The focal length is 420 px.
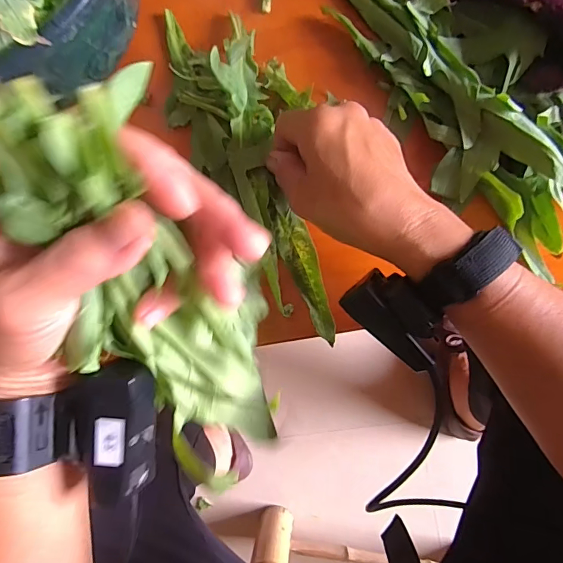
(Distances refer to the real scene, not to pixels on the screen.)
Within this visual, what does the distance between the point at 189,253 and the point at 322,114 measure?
0.131 metres

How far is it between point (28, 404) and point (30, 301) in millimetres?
74

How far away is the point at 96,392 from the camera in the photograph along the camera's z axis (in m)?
0.197

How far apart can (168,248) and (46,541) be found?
16.7cm

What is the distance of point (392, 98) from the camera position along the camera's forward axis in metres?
0.349

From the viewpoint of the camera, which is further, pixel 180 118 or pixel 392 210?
pixel 180 118

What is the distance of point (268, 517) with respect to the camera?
686 millimetres

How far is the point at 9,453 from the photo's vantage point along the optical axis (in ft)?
0.617

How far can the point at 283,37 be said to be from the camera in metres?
0.374

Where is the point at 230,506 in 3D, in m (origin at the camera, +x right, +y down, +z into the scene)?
(-0.090, 0.400, 0.723)

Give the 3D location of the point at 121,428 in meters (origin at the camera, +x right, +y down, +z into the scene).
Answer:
(-0.076, 0.070, 0.196)

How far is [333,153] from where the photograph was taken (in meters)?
0.248

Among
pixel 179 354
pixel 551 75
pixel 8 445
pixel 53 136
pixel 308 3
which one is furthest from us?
pixel 308 3

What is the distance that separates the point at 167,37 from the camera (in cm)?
37.6

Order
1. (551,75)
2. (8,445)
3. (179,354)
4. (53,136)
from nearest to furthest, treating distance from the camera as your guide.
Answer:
(53,136)
(8,445)
(179,354)
(551,75)

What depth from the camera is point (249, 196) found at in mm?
321

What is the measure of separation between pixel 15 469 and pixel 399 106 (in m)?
0.348

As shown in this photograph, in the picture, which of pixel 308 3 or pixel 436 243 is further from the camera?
pixel 308 3

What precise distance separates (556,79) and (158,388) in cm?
36.1

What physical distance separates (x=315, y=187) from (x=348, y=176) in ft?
0.073

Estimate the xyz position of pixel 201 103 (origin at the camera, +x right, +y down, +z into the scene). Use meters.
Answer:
(-0.066, -0.147, 0.353)

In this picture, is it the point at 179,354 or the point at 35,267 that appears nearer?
the point at 35,267

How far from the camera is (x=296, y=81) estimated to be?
0.367 metres
